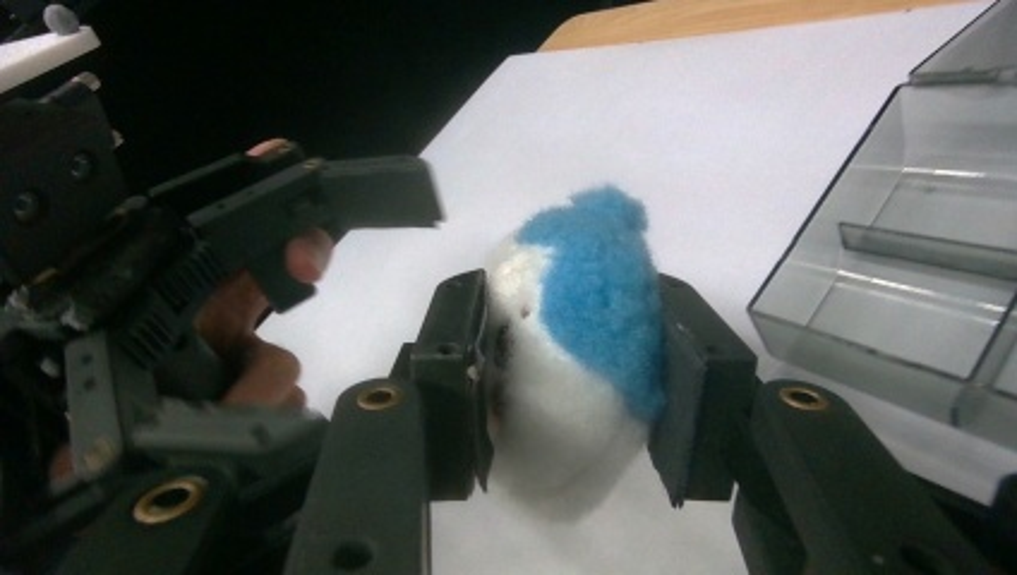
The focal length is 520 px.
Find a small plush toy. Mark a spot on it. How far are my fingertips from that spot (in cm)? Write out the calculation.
Where the fingertips would meet: at (548, 327), depth ≈ 11.2 cm
Small plush toy: at (574, 298), depth ≈ 8.5 cm
Ahead = object depth - fingertip depth = 8.5 - 11.2 = -2.7 cm
Right of the fingertips ≈ 0.2 cm
Down from the fingertips ≈ -0.7 cm
Total distance = √(ahead² + right² + down²) = √((-2.7)² + 0.2² + (-0.7)²) = 2.8 cm
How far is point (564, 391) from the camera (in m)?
0.086
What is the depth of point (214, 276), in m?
0.166
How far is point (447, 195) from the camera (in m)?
0.476
